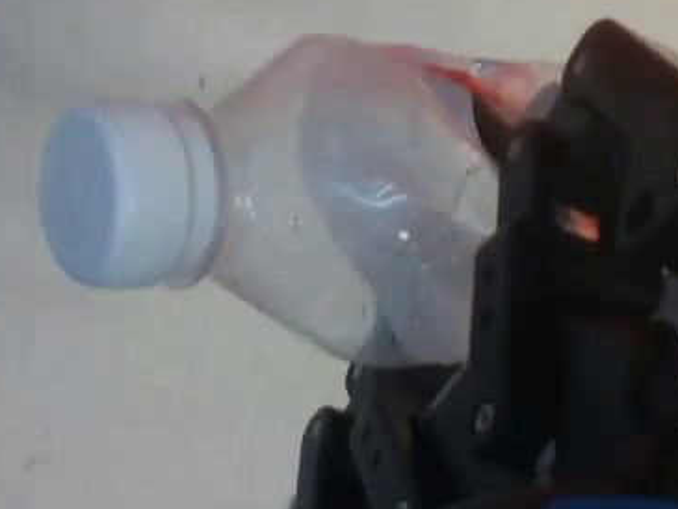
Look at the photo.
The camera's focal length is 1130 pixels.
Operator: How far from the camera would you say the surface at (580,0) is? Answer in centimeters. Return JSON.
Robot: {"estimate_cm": 46.0}
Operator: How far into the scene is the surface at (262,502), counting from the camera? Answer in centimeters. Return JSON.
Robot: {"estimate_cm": 65.4}
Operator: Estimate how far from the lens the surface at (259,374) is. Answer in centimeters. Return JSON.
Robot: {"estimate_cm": 57.4}
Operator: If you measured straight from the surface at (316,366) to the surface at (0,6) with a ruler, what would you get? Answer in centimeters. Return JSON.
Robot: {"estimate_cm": 25.0}
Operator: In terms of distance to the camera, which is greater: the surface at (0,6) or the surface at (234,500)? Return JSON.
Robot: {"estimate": "surface at (234,500)"}
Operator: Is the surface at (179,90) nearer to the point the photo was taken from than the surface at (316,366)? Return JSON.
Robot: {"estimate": true}
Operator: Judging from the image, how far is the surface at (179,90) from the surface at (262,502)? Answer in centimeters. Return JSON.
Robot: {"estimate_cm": 29.7}
